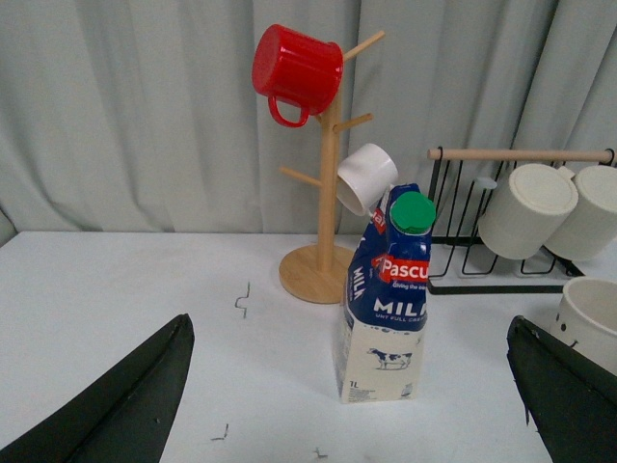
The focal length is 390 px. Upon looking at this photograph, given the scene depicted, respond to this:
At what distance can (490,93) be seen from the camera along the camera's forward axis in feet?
1.62

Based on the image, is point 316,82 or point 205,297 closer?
point 316,82

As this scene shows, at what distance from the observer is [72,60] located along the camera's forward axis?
0.46 metres

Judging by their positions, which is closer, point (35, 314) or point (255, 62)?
point (255, 62)

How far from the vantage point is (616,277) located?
1.829ft

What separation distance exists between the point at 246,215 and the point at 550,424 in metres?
0.55

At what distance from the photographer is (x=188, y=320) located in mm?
98

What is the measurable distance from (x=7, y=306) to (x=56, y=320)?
0.259ft

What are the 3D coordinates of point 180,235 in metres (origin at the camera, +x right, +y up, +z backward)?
(-0.210, 0.003, -0.632)

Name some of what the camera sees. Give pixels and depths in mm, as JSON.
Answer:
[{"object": "milk", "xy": [387, 288], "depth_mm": 280}]

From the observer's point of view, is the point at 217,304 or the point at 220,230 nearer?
the point at 217,304

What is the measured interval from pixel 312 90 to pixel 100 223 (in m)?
0.44

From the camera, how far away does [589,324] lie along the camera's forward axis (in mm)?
347

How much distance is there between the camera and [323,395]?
0.38 m

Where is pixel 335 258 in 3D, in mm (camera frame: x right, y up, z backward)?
(38, -29, -557)

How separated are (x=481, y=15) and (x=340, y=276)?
0.36 metres

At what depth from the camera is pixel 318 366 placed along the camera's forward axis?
1.340 feet

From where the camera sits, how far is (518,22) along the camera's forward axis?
448 millimetres
